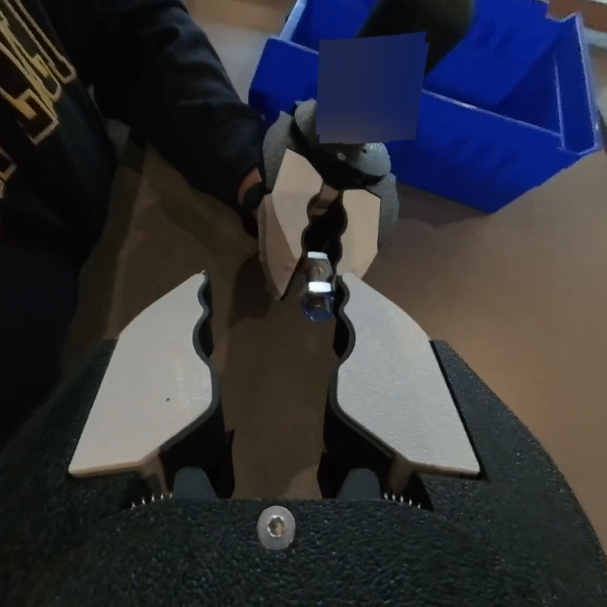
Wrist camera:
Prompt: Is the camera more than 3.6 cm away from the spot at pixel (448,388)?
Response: yes

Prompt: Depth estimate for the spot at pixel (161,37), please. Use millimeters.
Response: It's 270 mm away.

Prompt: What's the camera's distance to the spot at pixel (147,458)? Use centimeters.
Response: I'd estimate 5.9 cm.

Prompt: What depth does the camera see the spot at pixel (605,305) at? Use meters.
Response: 0.365 m from the camera.

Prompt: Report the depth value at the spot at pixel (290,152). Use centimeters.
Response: The spot at pixel (290,152) sits about 19.4 cm away.

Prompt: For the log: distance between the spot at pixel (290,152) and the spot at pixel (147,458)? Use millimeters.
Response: approx 181 mm

